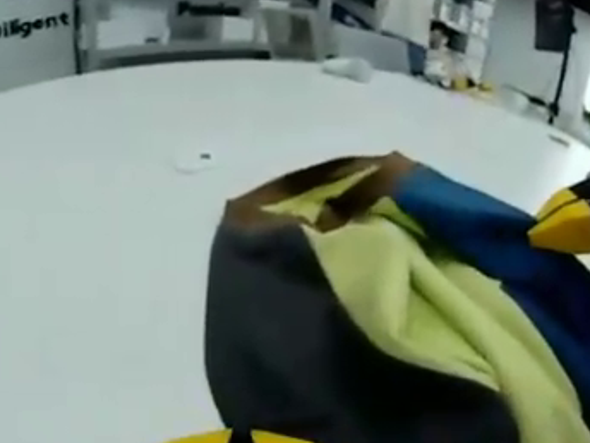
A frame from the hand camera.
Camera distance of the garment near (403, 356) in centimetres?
12.3 cm
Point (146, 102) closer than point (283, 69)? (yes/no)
yes
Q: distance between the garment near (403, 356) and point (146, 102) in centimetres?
47.1 cm
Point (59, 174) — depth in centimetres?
26.0 cm
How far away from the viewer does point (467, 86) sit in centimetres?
120.9 cm
